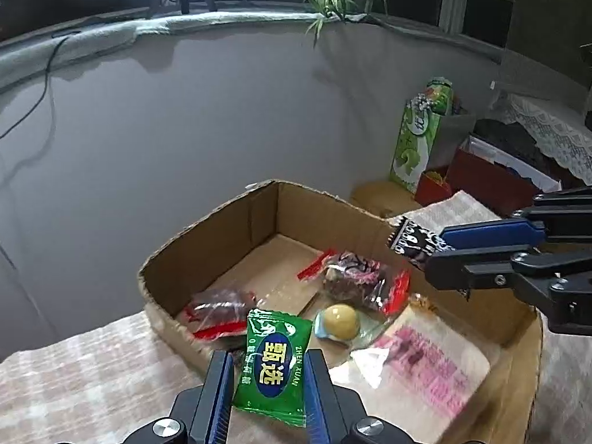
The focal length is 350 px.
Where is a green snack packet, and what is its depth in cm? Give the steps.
Pixel: (273, 367)
Edges: (268, 418), (286, 312)
Span in the image = √((286 - 268)² + (418 - 312)²) = 108 px
Actual span ≈ 3.7 cm
Depth = focal length · actual span / span in the image = 350 · 3.7 / 108 = 12.0 cm
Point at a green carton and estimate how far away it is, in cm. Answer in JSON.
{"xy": [418, 141], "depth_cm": 81.1}
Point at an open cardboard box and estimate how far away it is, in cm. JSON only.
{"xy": [217, 227], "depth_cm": 27.7}
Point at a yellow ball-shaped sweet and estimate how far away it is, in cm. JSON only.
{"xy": [338, 323], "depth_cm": 25.3}
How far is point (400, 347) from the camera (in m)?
0.213
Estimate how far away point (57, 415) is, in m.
0.202
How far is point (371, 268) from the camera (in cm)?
26.7
